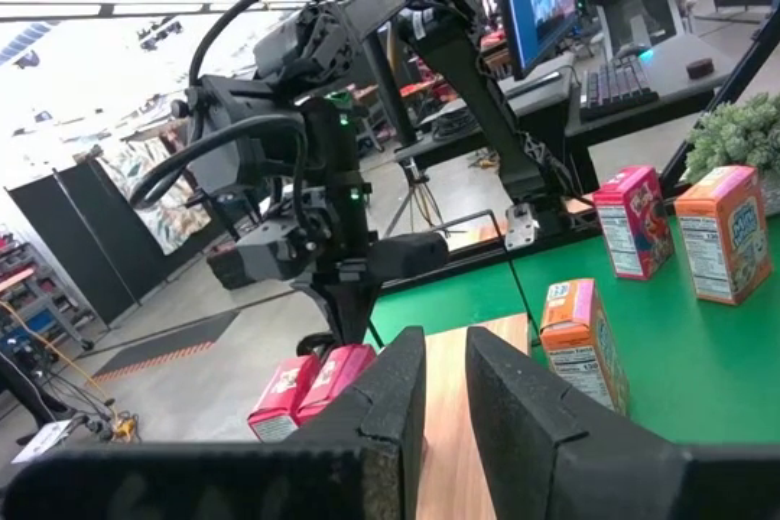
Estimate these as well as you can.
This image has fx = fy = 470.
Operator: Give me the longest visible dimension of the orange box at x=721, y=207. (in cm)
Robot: 13.8
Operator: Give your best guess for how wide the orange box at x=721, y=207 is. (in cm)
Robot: 8.3
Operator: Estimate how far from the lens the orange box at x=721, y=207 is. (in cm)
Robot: 43.7
